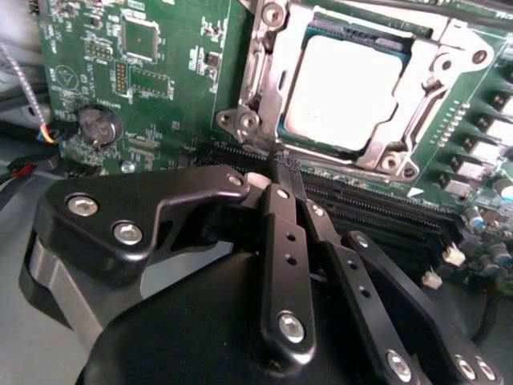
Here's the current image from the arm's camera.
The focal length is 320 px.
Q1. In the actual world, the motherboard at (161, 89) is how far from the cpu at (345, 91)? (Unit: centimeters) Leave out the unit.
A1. 8.7

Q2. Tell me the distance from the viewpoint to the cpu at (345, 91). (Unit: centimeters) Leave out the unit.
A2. 13.2

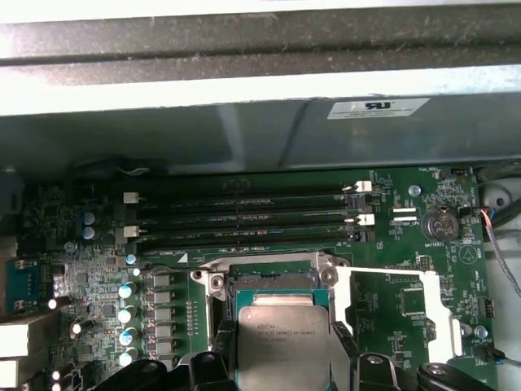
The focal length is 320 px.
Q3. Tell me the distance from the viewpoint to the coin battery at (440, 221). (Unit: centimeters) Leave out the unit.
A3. 20.8

